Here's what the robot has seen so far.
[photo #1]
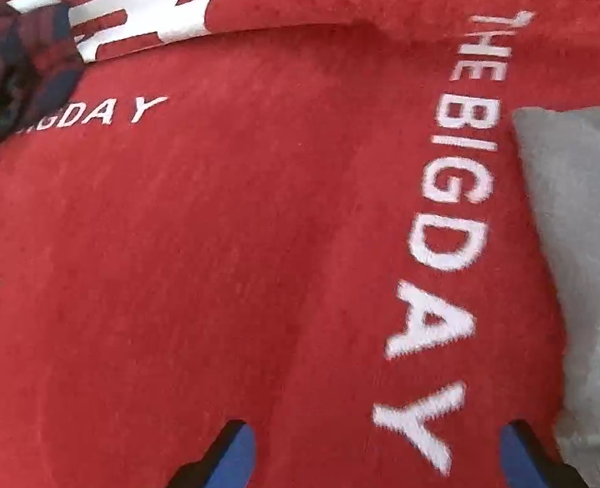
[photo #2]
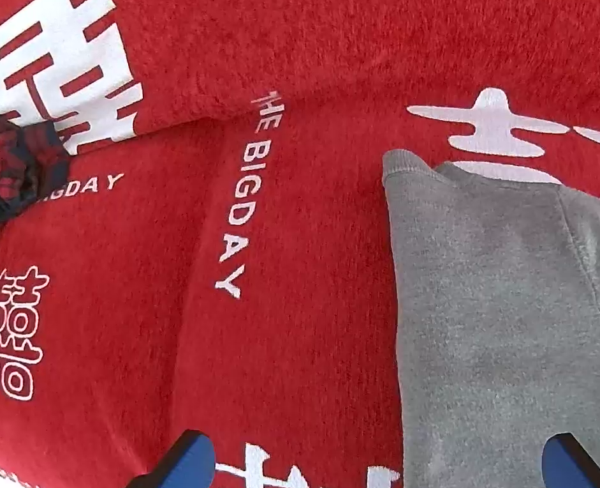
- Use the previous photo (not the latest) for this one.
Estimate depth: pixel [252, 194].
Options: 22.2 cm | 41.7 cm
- 22.2 cm
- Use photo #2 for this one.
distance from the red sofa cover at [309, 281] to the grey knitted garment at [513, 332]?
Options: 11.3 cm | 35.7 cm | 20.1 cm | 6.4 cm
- 20.1 cm
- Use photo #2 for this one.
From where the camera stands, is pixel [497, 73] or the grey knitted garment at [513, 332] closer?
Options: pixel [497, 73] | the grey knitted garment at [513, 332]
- the grey knitted garment at [513, 332]
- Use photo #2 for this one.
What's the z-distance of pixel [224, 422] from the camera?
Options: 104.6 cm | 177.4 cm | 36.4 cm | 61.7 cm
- 36.4 cm
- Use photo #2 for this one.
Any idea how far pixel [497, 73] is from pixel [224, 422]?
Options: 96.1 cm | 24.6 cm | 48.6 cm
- 48.6 cm
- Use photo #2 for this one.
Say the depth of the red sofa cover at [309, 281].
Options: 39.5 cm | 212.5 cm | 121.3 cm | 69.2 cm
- 39.5 cm
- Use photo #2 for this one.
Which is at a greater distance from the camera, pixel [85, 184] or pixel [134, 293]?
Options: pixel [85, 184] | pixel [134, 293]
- pixel [85, 184]
